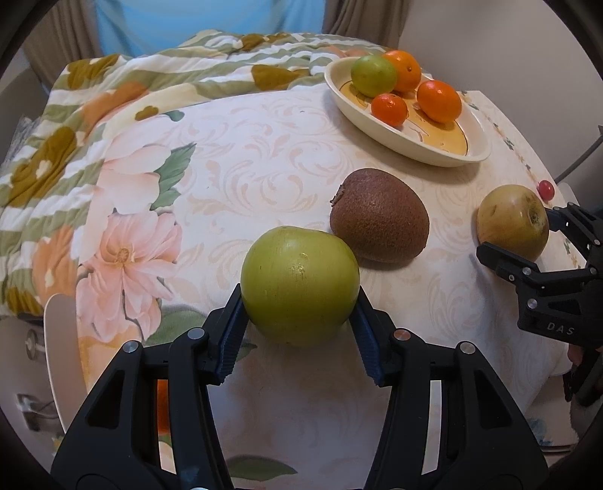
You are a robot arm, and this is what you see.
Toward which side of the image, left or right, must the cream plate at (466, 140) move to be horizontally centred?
left

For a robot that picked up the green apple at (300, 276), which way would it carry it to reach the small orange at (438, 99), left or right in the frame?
right

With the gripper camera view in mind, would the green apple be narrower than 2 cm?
no

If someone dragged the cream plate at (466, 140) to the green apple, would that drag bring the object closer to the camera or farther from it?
closer

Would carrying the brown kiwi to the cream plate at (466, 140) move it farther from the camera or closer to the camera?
farther

